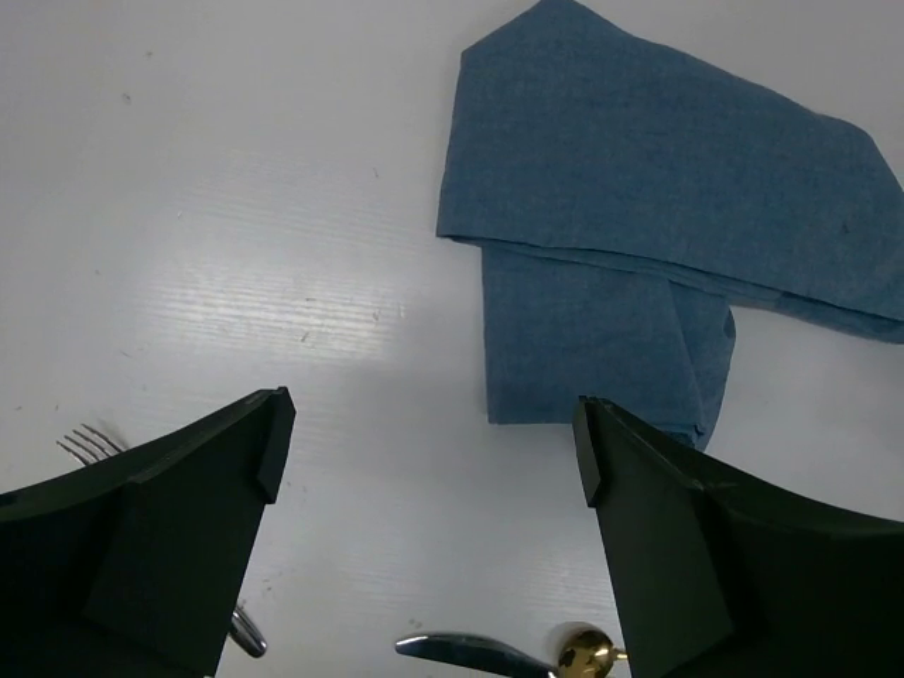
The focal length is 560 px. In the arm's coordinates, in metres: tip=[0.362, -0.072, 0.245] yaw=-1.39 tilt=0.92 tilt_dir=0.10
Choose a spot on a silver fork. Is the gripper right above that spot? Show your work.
Silver fork: at (92, 445)
Spot straight below the gripper: (406, 378)
Offset right in the image ≈ -0.205 m
Offset up in the image ≈ -0.046 m
Image right, in the arm's axes = (cos(yaw), sin(yaw)) = (cos(-1.39), sin(-1.39)) = (0.180, -0.984)
Image up, in the arm's axes = (-sin(yaw), cos(yaw)) = (0.984, 0.180)
Move = offset right · image right + offset up · image up = -0.205 · (0.180, -0.984) + (-0.046) · (0.984, 0.180) = (-0.082, 0.193) m
Target = tip + move = (0.362, -0.072) + (-0.082, 0.193) = (0.280, 0.121) m
Distance to move = √((-0.082)² + 0.193²) = 0.210 m
Lined up (within 0.02 m)? 0.210 ≥ 0.02, so no
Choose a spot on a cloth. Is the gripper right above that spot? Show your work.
Cloth: at (639, 189)
Spot straight below the gripper: (406, 378)
Offset right in the image ≈ 0.148 m
Offset up in the image ≈ 0.123 m
Image right, in the arm's axes = (cos(yaw), sin(yaw)) = (cos(-1.39), sin(-1.39)) = (0.180, -0.984)
Image up, in the arm's axes = (-sin(yaw), cos(yaw)) = (0.984, 0.180)
Move = offset right · image right + offset up · image up = 0.148 · (0.180, -0.984) + 0.123 · (0.984, 0.180) = (0.148, -0.123) m
Target = tip + move = (0.362, -0.072) + (0.148, -0.123) = (0.510, -0.195) m
Distance to move = √(0.148² + (-0.123)²) = 0.192 m
Lined up (within 0.02 m)? 0.192 ≥ 0.02, so no
